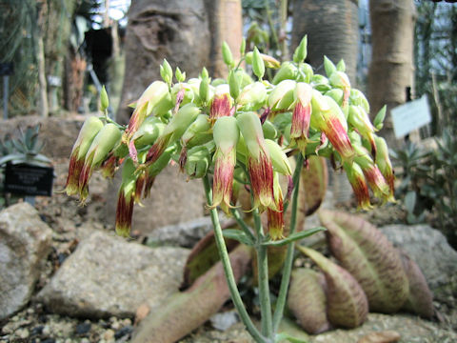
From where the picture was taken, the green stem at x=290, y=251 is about 371mm away.
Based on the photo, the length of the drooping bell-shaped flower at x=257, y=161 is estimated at 45mm.
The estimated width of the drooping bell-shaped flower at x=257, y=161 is 11mm.
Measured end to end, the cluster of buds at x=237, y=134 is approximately 157mm.
